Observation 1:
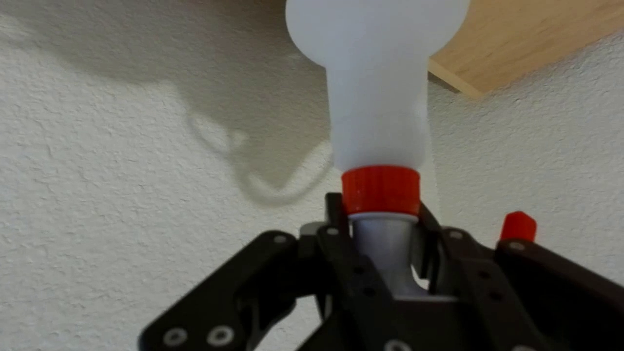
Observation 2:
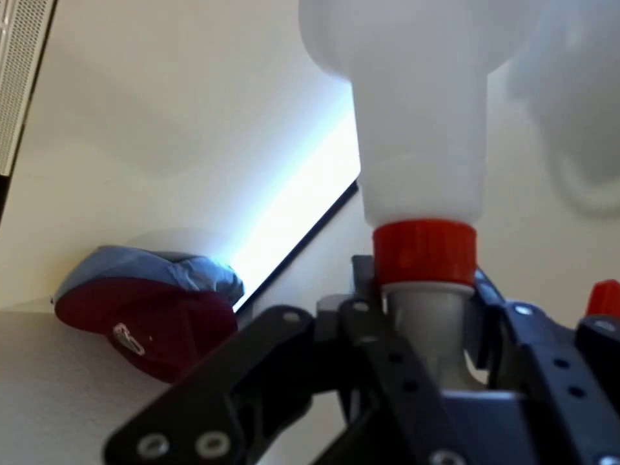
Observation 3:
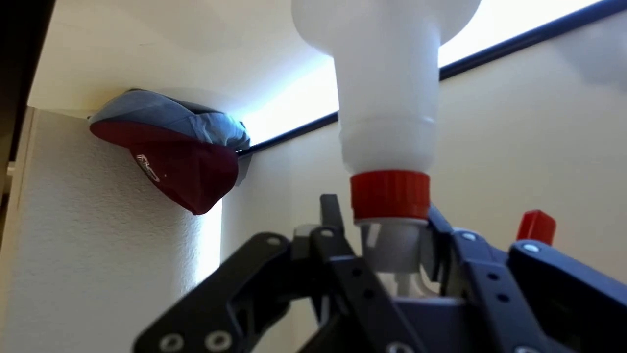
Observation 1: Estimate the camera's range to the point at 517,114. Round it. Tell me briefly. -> It's 57 centimetres away.
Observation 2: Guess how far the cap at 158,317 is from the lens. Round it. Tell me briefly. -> Close to 70 centimetres.
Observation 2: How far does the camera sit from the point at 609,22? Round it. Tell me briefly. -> That's 40 centimetres.
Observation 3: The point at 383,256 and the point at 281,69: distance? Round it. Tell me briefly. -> roughly 44 centimetres
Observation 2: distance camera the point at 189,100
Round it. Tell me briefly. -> Roughly 53 centimetres from the viewpoint.
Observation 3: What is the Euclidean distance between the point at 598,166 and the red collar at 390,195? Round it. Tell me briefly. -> Best guess: 29 centimetres.
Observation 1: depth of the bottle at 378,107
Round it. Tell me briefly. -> Estimated at 15 centimetres.
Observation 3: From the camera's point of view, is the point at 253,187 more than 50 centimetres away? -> yes
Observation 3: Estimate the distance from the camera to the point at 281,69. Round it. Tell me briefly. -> That's 53 centimetres.
